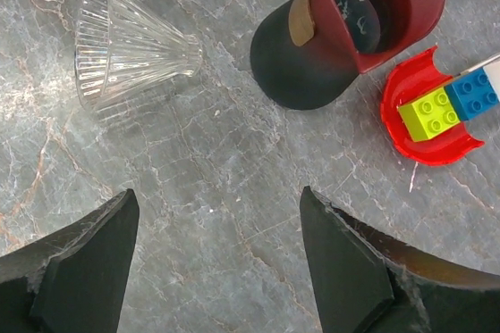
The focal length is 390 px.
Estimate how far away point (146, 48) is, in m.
0.309
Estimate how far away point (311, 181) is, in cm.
33.0
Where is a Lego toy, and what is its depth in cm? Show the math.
Pixel: (428, 113)
Endpoints: (406, 127), (452, 105)
Size in the image = sqrt((452 - 406)**2 + (127 - 105)**2) = 51 px
True size ~ 3.8 cm
Distance = focal length * true size / size in the image = 390 * 3.8 / 51 = 29.1 cm
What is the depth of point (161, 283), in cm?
30.1
